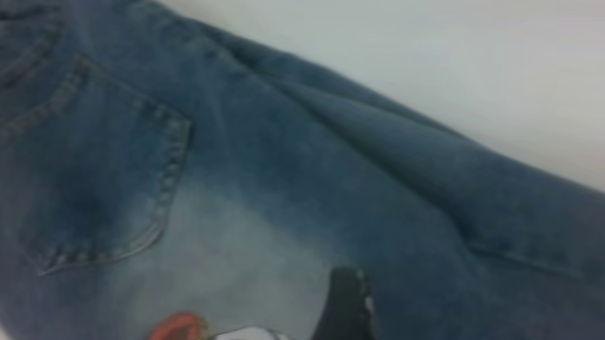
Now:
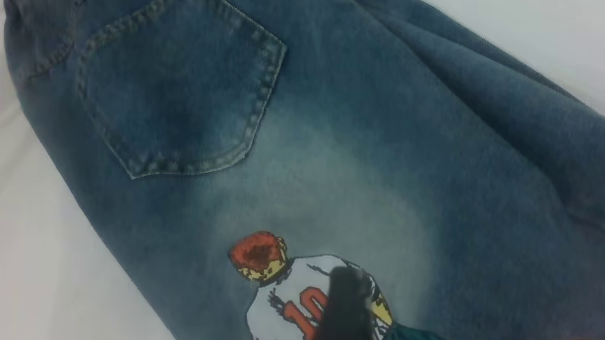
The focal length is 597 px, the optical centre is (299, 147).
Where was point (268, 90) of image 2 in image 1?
[176, 167]
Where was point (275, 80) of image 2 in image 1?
[183, 155]
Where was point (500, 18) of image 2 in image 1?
[391, 72]
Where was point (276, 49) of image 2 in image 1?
[180, 125]
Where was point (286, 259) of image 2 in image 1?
[208, 338]
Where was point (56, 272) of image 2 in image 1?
out of view
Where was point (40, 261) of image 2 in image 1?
out of view
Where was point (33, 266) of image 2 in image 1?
out of view
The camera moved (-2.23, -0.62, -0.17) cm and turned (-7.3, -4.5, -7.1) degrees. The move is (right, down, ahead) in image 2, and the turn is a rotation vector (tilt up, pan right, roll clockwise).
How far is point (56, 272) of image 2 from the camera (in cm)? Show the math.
Same point in image 1: out of view, so can't triangulate
Depth ≈ 35.4 cm
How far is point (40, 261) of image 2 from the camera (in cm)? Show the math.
Same point in image 1: out of view, so can't triangulate
Depth ≈ 36.0 cm
